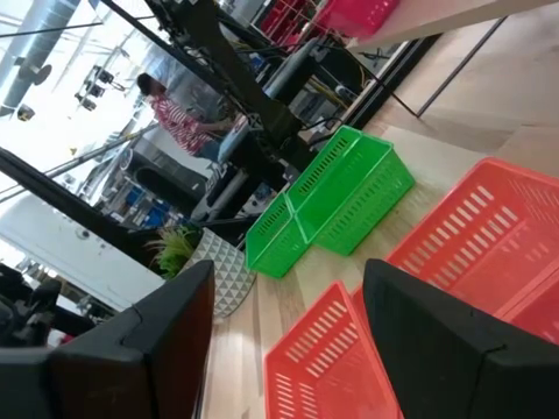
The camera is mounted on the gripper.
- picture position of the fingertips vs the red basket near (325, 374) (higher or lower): higher
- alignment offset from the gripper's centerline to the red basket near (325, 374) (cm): 6 to the right, 23 down
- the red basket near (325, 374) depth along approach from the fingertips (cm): 20
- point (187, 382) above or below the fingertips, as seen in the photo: below
